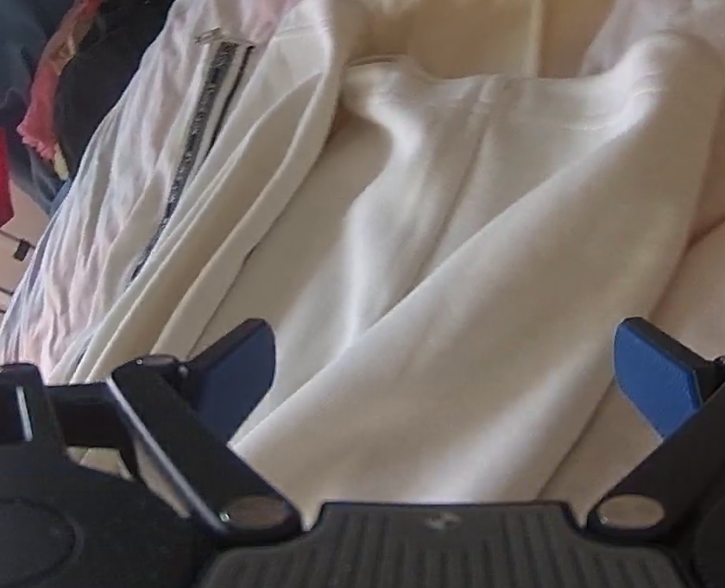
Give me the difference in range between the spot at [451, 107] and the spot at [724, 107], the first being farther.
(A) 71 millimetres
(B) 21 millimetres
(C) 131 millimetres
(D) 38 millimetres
A

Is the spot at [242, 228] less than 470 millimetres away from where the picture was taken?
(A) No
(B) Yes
B

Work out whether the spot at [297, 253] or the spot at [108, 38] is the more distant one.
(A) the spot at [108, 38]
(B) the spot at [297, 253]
A

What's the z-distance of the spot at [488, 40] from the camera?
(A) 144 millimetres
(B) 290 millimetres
B

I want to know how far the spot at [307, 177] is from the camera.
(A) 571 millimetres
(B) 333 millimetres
B

